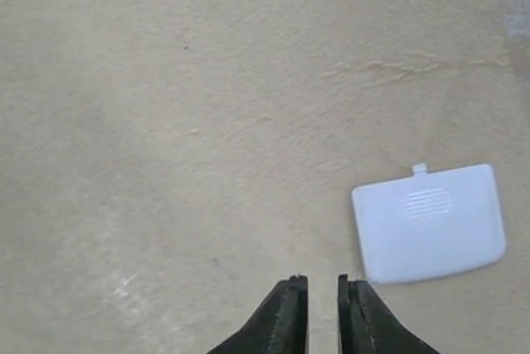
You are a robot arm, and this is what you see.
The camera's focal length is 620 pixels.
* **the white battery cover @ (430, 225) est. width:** 2.0 inches
